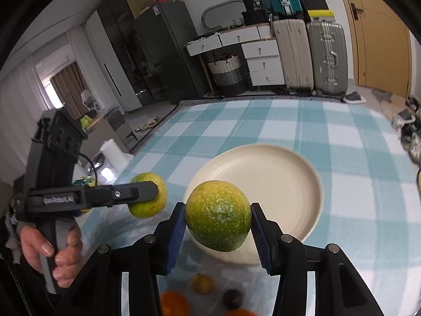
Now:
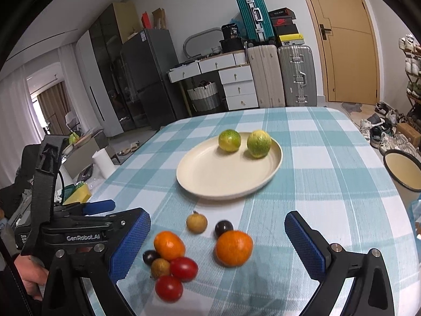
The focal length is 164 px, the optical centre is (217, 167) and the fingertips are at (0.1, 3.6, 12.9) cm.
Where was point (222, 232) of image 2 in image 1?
[232, 308]
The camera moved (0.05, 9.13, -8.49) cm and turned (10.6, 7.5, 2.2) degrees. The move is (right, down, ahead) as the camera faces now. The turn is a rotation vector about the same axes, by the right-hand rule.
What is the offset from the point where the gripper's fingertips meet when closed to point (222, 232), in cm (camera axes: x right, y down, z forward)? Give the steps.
Match in image 1: (232, 308)
Lens distortion: too large to triangulate
Estimated depth ~ 19.3 cm
Right of the camera ~ 0.6 cm
Down from the camera ~ 8.1 cm
From the fingertips = (right, down, depth) - fingertips = (0.6, 8.1, 19.3) - (0.1, 3.6, 12.9) = (0.5, 4.5, 6.4) cm
Between the fingers? no
